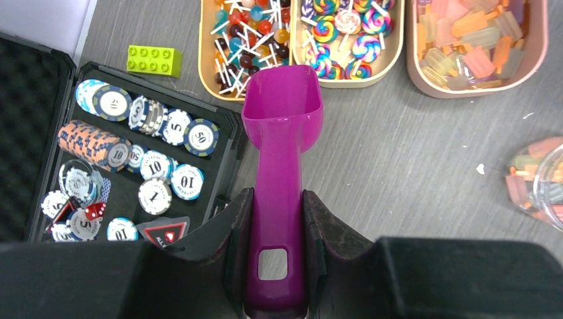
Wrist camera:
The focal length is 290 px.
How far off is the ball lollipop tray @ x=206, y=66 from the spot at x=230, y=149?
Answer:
9.7 centimeters.
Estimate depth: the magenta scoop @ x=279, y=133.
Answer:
16.3 centimeters.
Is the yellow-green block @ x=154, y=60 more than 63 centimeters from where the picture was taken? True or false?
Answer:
False.
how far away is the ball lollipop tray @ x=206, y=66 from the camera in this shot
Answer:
31.1 centimeters.
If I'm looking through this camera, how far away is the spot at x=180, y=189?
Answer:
31.4 centimeters.
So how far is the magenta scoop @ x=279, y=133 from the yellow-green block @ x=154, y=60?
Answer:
25.9 centimeters.
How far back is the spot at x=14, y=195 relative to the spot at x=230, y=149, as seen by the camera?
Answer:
4.5 centimeters.
